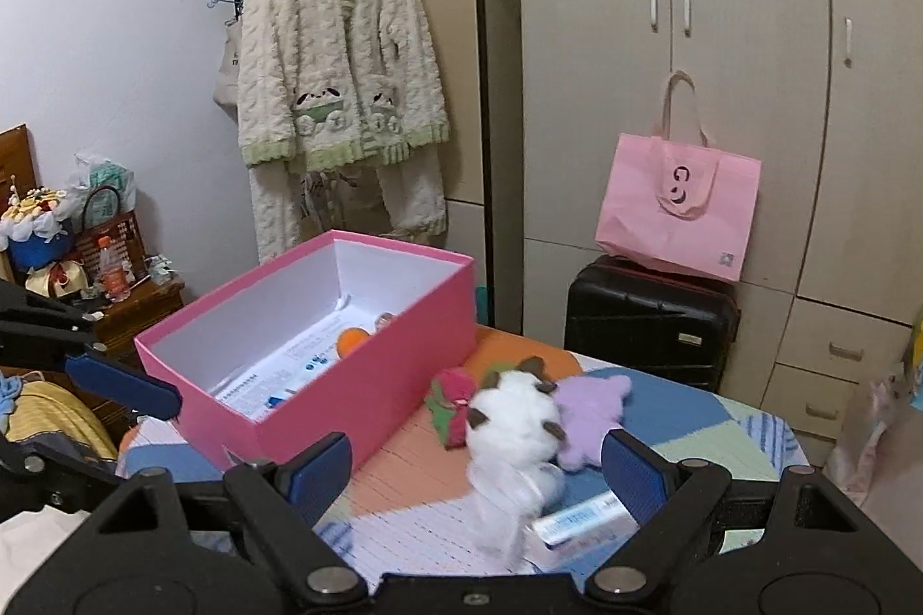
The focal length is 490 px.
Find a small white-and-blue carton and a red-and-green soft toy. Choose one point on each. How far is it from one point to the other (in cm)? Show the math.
Small white-and-blue carton: at (582, 520), depth ≈ 29.9 cm
Red-and-green soft toy: at (452, 399), depth ≈ 40.8 cm
Gap in the image plane ≈ 11.2 cm
Depth gap = 40.8 - 29.9 = 10.9 cm
Total distance = sqrt(gap in the image plane^2 + depth gap^2) = sqrt(11.2^2 + 10.9^2) = 15.6 cm
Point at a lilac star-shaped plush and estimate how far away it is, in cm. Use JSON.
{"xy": [591, 410], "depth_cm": 40.4}
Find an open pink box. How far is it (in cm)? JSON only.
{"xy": [352, 373], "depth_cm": 36.3}
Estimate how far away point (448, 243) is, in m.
1.551
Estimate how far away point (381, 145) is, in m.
1.167
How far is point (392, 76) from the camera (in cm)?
115.4
